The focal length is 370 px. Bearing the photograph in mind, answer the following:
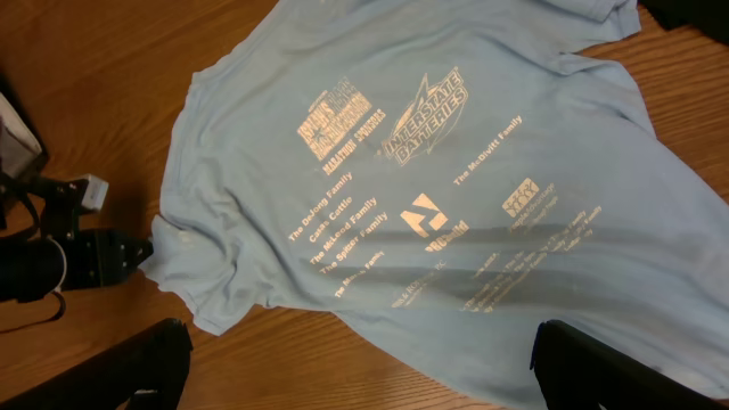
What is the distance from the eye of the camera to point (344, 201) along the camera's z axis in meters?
0.436

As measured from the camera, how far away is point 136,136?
1.676ft

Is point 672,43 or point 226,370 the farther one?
point 226,370

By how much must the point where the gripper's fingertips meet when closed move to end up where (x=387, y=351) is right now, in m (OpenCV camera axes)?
(0.031, 0.136, 0.331)

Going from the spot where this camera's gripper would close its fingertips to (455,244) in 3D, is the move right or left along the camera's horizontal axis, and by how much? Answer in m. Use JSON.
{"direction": "right", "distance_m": 0.103}

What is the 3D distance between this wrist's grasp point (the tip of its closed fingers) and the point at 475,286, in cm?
33.4

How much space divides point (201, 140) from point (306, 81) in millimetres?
162

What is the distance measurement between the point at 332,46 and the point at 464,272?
302 mm

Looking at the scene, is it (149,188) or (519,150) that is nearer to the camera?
(519,150)

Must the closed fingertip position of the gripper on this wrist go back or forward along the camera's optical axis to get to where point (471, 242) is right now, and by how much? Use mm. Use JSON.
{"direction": "forward", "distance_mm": 305}

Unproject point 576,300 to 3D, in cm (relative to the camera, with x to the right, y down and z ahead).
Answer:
(22.1, 9.9, 37.5)

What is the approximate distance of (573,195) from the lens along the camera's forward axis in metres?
0.373

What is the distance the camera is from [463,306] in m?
0.404

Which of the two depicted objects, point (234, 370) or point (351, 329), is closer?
point (351, 329)

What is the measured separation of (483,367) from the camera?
0.400 meters

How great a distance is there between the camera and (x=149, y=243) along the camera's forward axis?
0.482m

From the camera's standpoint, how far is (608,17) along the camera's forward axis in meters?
0.363

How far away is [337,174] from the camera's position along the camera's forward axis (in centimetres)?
43.8

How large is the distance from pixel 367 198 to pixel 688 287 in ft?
1.076

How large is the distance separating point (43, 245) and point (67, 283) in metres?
0.051

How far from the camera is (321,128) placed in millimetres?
441

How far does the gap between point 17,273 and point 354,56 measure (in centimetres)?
40.9

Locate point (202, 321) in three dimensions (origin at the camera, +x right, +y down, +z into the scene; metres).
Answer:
(-0.207, 0.154, 0.478)

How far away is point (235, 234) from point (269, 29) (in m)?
0.259

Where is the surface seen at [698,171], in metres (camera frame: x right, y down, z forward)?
(0.321, -0.031, 0.348)
